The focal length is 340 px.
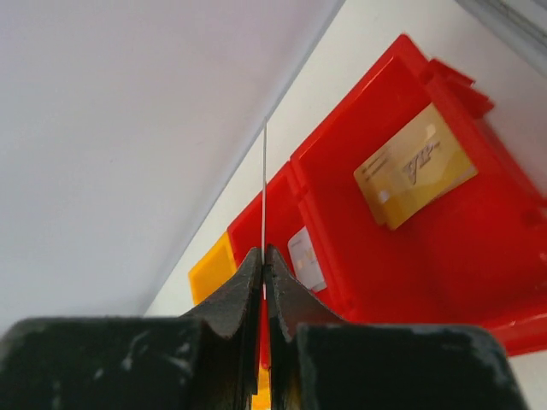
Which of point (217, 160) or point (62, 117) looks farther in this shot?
point (217, 160)

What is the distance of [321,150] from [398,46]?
86 mm

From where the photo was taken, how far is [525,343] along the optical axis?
0.173 m

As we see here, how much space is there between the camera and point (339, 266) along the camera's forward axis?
0.223 m

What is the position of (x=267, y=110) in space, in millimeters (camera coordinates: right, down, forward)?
(-7, -132, 454)

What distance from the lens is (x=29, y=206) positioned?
462 mm

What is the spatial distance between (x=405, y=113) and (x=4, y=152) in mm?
430

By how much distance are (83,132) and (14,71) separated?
0.091 meters

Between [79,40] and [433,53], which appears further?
[79,40]

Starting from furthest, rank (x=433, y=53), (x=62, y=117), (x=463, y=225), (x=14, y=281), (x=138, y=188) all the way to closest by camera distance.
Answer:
(x=14, y=281) → (x=138, y=188) → (x=62, y=117) → (x=433, y=53) → (x=463, y=225)

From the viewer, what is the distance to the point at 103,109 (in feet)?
1.244

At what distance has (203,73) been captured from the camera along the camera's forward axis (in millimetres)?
384

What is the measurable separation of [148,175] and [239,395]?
472 mm

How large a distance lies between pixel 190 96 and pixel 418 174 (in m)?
0.285

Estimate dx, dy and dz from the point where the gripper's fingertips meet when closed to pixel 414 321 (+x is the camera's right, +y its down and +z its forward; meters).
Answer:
(0.097, 0.055, 0.069)

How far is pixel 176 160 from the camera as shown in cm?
48.2

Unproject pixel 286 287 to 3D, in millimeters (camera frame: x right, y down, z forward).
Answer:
(4, 23, 97)

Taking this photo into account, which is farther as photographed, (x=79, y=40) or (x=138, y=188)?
(x=138, y=188)

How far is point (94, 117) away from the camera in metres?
0.384

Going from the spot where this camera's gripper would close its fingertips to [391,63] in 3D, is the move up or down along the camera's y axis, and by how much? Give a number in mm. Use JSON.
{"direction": "up", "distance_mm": 107}

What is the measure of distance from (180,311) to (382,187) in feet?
1.748

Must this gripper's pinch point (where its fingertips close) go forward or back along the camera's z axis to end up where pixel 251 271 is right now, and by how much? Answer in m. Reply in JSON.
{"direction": "back", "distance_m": 0.039}

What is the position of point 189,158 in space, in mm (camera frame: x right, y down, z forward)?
(-122, -72, 487)

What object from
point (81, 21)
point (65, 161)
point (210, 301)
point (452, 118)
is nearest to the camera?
point (210, 301)

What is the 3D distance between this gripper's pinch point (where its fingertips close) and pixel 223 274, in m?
0.269

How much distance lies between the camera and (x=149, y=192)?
52.0 centimetres

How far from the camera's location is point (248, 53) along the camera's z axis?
38.1cm
